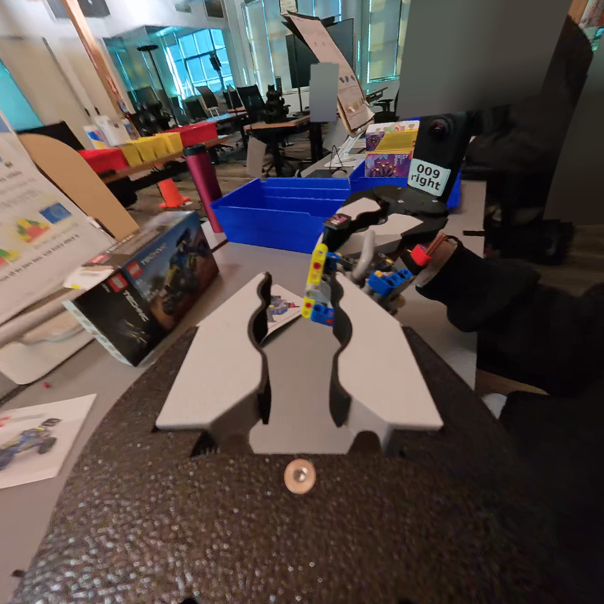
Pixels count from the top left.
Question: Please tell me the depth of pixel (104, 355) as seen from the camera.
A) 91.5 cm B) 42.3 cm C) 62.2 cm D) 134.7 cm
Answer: B

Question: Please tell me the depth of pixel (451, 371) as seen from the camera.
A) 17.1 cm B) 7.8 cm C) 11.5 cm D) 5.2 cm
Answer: B

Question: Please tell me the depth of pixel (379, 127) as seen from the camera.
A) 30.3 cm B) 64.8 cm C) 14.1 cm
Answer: B

